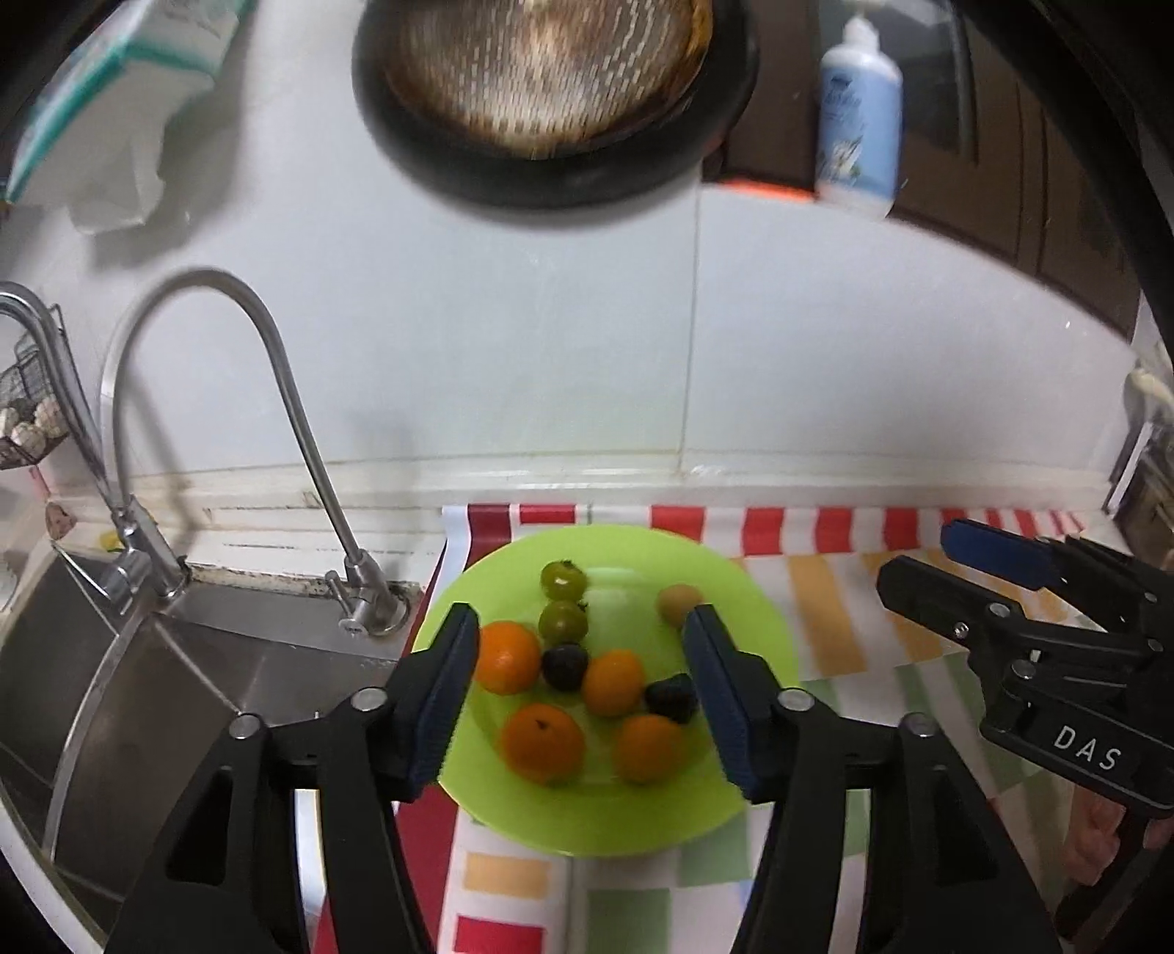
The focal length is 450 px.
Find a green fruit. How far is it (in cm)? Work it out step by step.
Pixel: (564, 581)
Edges: (541, 577), (587, 584)
Apparent span = √((587 - 541)² + (584 - 577)²) = 47 px
Actual span ≈ 2.9 cm
Distance from the camera = focal length × actual span / apparent span = 450 × 2.9 / 47 = 27.8 cm
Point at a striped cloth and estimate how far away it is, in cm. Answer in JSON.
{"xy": [711, 872], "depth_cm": 15.2}
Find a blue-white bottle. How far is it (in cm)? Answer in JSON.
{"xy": [858, 157], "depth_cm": 18.9}
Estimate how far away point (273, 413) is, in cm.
30.7
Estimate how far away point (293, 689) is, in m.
0.25
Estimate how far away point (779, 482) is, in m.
0.32
